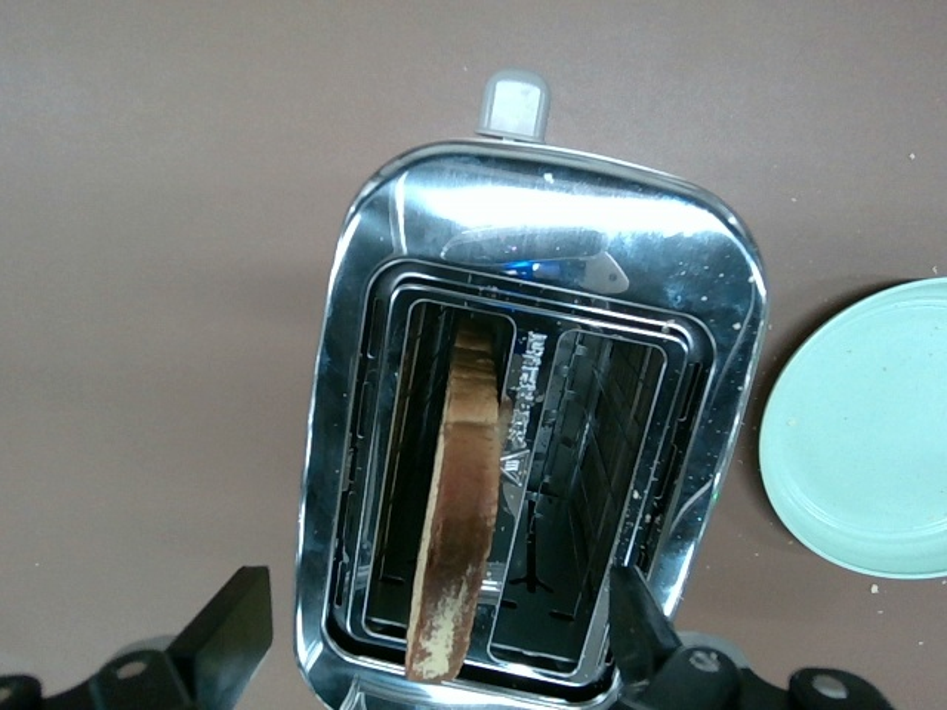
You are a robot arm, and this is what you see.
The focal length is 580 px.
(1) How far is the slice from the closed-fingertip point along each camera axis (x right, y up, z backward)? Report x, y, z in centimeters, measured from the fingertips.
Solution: 0.6, 2.7, -0.5
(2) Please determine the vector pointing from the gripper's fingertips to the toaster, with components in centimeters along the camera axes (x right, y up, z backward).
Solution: 5.3, 8.9, -2.1
